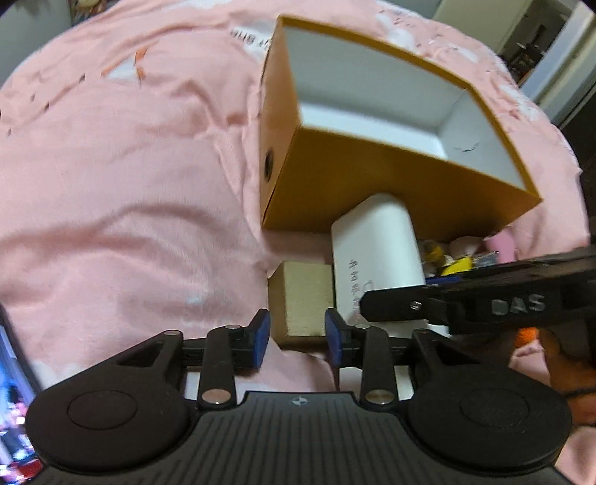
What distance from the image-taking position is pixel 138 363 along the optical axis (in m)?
0.076

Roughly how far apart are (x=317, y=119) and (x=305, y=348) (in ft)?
0.928

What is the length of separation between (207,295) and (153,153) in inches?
4.24

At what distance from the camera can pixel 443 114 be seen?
1.229 ft

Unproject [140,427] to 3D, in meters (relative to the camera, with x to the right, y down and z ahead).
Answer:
(-0.034, 0.038, 0.043)

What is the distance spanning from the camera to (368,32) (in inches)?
15.72

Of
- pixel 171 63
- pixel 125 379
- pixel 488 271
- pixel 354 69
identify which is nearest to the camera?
pixel 125 379

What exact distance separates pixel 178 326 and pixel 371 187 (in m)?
0.159

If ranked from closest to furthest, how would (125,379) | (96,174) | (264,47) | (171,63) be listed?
(125,379), (96,174), (171,63), (264,47)

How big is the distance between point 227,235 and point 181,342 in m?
0.111

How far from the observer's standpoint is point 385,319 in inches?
5.58

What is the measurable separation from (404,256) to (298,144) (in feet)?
0.321

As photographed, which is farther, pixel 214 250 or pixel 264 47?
pixel 264 47

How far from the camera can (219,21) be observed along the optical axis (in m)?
0.349

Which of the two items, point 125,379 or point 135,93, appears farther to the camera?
point 135,93

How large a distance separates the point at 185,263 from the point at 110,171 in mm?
78

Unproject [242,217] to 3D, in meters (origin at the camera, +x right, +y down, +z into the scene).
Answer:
(-0.043, -0.024, 0.206)

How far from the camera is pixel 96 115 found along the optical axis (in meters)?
0.167

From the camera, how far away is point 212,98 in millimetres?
254

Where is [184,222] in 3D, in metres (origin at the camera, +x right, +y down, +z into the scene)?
(-0.069, -0.015, 0.155)

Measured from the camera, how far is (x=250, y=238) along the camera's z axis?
20.8 cm

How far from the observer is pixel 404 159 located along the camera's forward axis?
0.565 ft

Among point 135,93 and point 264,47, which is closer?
point 135,93
